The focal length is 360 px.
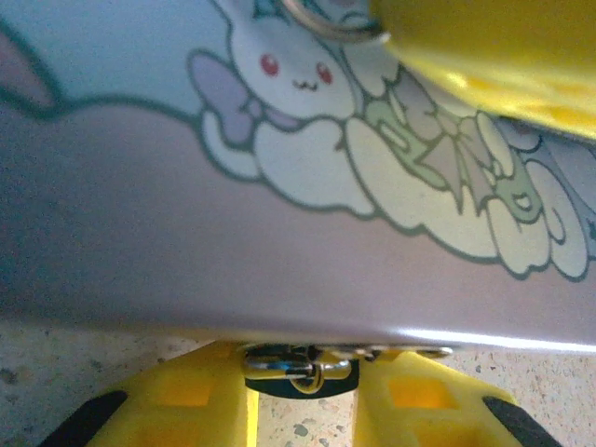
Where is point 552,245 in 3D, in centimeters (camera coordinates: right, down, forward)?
(4.1, 0.4, 5.7)

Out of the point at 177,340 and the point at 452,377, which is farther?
the point at 177,340

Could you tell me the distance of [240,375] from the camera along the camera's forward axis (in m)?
0.070

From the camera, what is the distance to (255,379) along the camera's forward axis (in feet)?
0.263

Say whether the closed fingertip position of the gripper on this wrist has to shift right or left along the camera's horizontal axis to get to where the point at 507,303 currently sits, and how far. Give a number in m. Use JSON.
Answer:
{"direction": "right", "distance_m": 0.028}

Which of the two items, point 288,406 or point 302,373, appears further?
point 288,406

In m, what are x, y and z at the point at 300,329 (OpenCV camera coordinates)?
(0.000, 0.011, 0.038)

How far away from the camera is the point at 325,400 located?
0.111 metres

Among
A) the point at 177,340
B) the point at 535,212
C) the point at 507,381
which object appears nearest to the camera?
the point at 535,212

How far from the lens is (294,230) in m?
0.039

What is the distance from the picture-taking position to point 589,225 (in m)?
0.064

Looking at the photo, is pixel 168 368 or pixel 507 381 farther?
pixel 507 381

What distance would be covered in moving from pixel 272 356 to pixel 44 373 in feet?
0.159

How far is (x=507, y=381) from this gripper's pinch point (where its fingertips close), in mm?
132

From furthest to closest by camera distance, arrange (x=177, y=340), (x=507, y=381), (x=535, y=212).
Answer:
(x=507, y=381)
(x=177, y=340)
(x=535, y=212)

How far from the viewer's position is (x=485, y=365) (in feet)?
0.538

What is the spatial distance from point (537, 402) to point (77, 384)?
205 millimetres

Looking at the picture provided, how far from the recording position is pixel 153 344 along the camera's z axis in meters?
0.088

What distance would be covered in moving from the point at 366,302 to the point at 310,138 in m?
0.020

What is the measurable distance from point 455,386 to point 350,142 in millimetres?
51

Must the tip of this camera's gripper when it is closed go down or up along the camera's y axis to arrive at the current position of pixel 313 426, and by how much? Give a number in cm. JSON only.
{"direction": "down", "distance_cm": 2.6}

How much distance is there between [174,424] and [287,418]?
5.4cm

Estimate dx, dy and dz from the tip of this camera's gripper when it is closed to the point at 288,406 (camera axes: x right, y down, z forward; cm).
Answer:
(-0.4, 1.9, 1.1)

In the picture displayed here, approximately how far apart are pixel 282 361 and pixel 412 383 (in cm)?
2.6

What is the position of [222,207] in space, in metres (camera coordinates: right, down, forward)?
(-0.008, -0.002, 0.036)

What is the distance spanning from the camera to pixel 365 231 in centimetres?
4.3

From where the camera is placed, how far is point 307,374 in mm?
73
